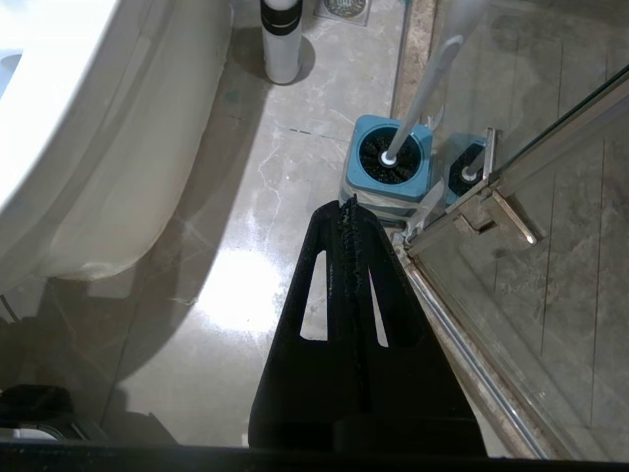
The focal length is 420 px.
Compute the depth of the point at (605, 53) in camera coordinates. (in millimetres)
253 mm

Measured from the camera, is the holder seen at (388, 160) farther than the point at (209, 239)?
No

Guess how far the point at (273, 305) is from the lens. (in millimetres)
621 mm

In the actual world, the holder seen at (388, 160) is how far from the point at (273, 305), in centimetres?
27 cm

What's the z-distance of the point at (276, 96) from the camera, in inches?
26 in

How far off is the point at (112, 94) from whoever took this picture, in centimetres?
28 cm

